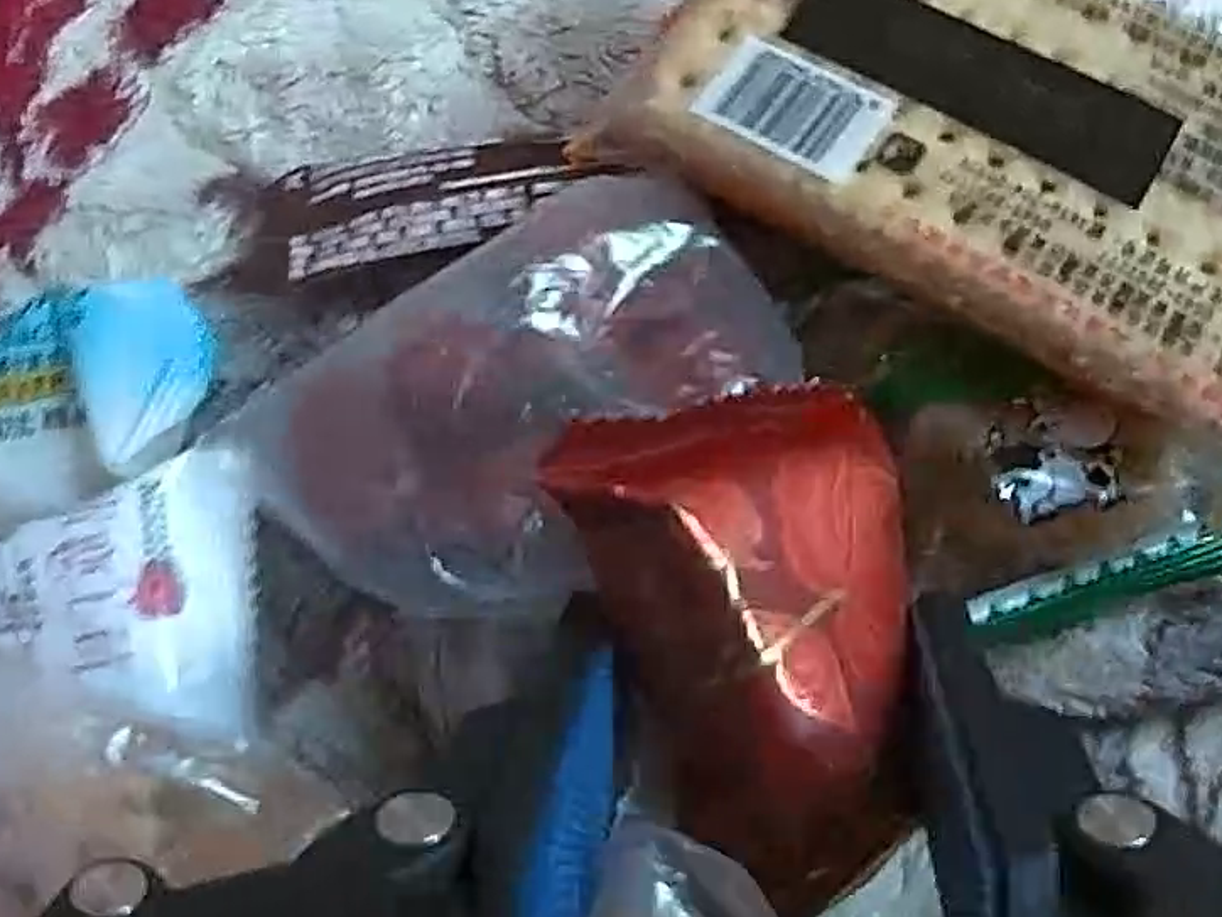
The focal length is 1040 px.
(1) Between the red foil snack packet located at x=762, y=576 and the object located at x=1025, y=189, how far is it?
Solution: They're about 2.6 in apart.
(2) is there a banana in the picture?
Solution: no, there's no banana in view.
(3) What's the distance to the red foil snack packet located at x=762, y=576 from the camera position?
Solution: That's 3.9 in.
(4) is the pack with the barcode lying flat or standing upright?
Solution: lying flat
(5) Would you mind estimating how wide the red foil snack packet located at x=762, y=576 is?
Solution: Best guess: 1.2 in.
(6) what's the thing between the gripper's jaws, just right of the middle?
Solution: a shiny red packet
